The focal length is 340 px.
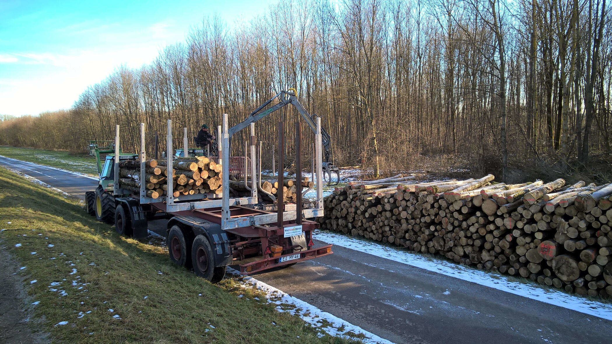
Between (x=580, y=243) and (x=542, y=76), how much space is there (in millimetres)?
12907

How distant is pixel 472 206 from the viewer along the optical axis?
286 inches

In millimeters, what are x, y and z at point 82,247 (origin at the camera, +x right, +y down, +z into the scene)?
(-3983, 1346, 6051)

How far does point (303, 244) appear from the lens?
587cm

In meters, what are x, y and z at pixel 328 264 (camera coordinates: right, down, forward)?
(0.46, 1.94, 7.09)

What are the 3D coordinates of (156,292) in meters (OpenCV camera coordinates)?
(-1.97, 1.60, 4.48)

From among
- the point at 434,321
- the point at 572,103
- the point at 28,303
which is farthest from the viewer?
the point at 572,103

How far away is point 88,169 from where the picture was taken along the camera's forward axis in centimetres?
3002

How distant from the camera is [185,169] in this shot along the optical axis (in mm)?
7609

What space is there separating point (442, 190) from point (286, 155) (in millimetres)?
17634

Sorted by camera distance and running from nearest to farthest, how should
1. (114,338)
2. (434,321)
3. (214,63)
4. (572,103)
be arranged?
1. (114,338)
2. (434,321)
3. (572,103)
4. (214,63)

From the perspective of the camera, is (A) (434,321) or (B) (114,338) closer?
(B) (114,338)

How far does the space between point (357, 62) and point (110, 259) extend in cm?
1968

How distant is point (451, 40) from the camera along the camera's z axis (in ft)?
42.8

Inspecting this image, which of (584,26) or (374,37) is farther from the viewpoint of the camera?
(374,37)

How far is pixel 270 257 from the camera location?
18.5ft

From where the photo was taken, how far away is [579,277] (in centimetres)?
567

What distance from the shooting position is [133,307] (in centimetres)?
383

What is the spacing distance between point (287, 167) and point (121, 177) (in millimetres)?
13591

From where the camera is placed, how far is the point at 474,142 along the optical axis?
17.2 metres

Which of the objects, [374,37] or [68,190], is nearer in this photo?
[68,190]

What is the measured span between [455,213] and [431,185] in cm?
118

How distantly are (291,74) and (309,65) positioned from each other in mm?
2574
